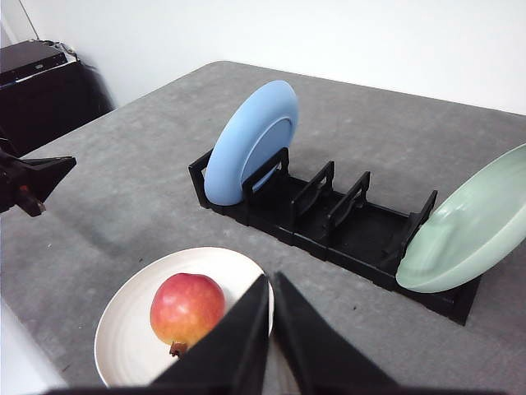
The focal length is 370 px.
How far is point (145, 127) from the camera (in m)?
0.845
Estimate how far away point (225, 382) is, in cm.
6.7
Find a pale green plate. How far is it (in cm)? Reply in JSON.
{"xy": [477, 226], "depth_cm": 43.6}
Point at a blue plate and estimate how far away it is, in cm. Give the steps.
Pixel: (261, 127)
Opposite edges: (205, 193), (294, 91)
Span in pixels = sqrt((294 - 205)^2 + (193 - 91)^2) = 135 px
True span: about 18.4 cm
Depth = focal length * true span / span in pixels = 370 * 18.4 / 135 = 50.4 cm
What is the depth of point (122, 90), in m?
1.643
